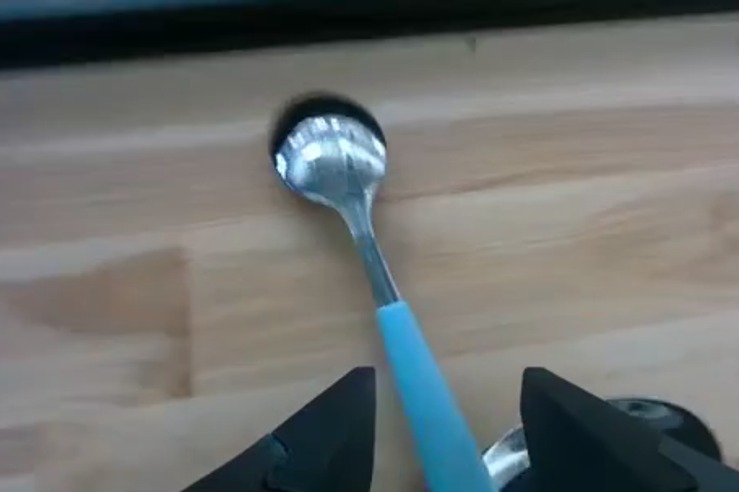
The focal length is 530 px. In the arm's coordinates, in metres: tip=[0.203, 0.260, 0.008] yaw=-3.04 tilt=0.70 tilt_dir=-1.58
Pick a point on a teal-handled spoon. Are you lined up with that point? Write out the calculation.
Teal-handled spoon: at (364, 258)
Going straight down, the gripper lands at: (445, 394)
Gap right in the picture ≈ -0.019 m
Gap up in the picture ≈ 0.035 m
Picture right, in the arm's axes = (cos(yaw), sin(yaw)) = (cos(-3.04), sin(-3.04)) = (-0.995, -0.101)
Picture up, in the arm's axes = (-sin(yaw), cos(yaw)) = (0.101, -0.995)
Move = gap right · picture right + gap up · picture up = -0.019 · (-0.995, -0.101) + 0.035 · (0.101, -0.995) = (0.022, -0.033) m
New position = tip + move = (0.203, 0.260) + (0.022, -0.033) = (0.225, 0.227) m
Distance to move = √(0.022² + (-0.033)²) = 0.040 m
Lined up (within 0.02 m)? 0.040 ≥ 0.02, so no
